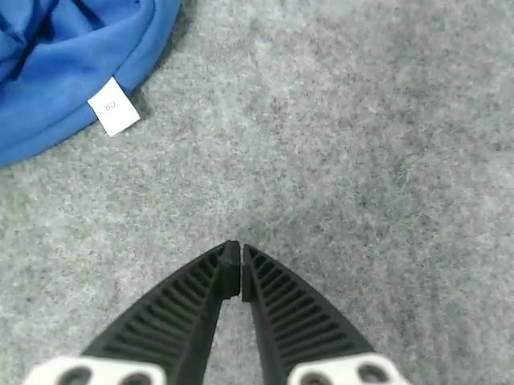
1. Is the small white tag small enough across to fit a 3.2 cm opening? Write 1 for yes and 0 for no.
1
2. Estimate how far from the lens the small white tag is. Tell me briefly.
The range from the camera to the small white tag is 13.6 cm.
